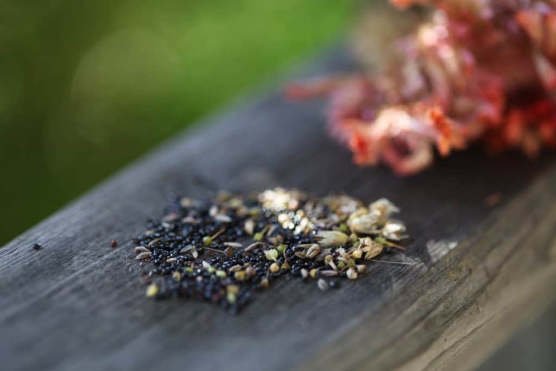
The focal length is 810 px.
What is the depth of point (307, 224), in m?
0.175
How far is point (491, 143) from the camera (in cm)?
20.7
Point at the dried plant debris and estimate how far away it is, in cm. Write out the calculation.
Position in the image: (262, 244)
Edges: (136, 257), (404, 228)
Size in the image = sqrt((404 - 136)^2 + (257 - 228)^2) = 270 px
True size: about 5.7 cm
Depth = focal length * true size / size in the image = 810 * 5.7 / 270 = 17.1 cm
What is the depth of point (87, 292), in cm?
15.6
